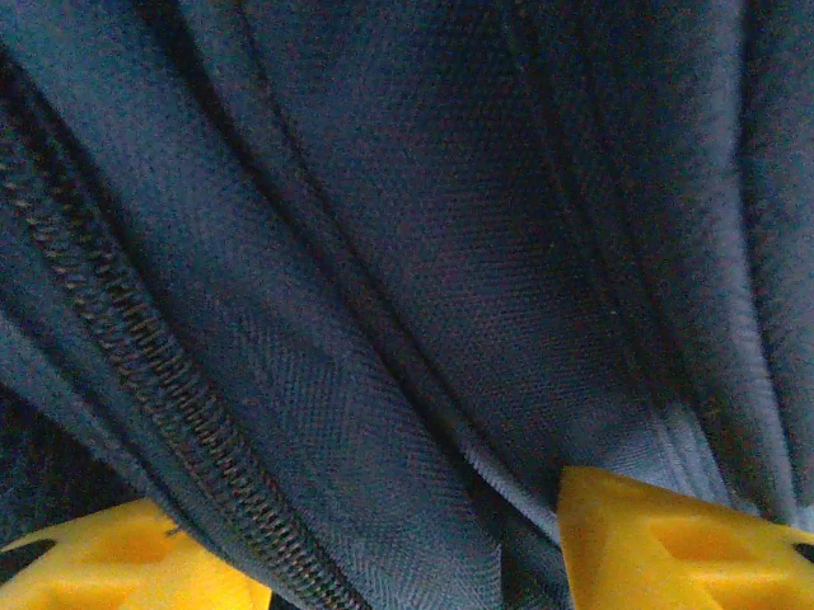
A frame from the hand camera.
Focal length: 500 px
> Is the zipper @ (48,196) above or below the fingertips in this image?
above
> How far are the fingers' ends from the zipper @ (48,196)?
about 2.9 in
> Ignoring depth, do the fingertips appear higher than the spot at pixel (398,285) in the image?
no
